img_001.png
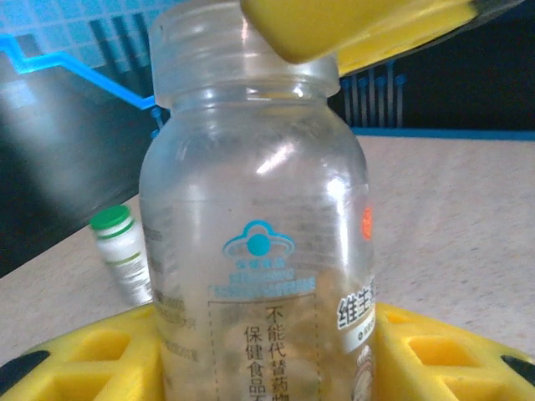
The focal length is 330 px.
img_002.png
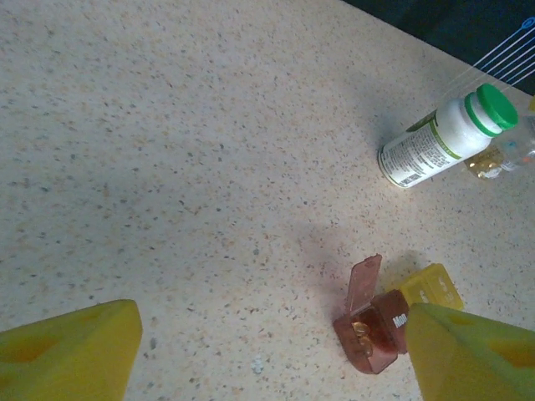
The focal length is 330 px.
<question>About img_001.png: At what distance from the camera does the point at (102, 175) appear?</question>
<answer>About 56.8 centimeters</answer>
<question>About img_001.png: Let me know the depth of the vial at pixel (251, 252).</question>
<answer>About 4.8 centimeters</answer>
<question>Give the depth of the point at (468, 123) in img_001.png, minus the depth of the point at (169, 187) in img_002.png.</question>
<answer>37.5 centimeters</answer>
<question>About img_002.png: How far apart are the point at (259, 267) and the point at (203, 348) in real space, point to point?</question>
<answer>About 6.2 centimeters</answer>
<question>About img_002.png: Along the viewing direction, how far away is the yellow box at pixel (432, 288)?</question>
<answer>About 25.5 centimeters</answer>
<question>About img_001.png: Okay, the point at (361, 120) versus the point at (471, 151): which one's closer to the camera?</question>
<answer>The point at (471, 151)</answer>
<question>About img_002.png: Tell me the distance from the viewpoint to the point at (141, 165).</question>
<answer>About 21.4 centimeters</answer>
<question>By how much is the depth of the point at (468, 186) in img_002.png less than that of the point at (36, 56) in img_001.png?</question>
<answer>8.2 centimeters</answer>
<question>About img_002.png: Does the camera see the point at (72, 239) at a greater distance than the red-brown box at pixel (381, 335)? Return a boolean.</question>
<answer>False</answer>
